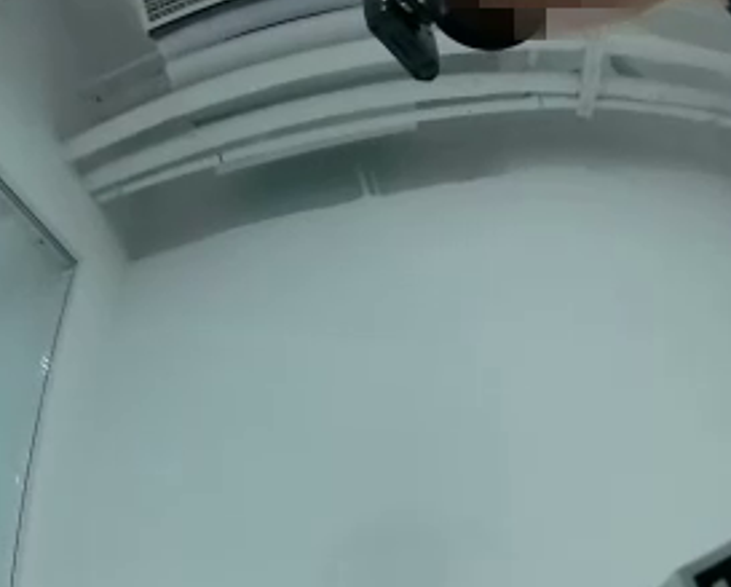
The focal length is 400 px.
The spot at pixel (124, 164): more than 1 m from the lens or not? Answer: yes
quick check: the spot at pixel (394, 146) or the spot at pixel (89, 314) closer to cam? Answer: spot at pixel (89, 314)
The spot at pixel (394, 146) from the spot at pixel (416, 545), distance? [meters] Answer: 1.66
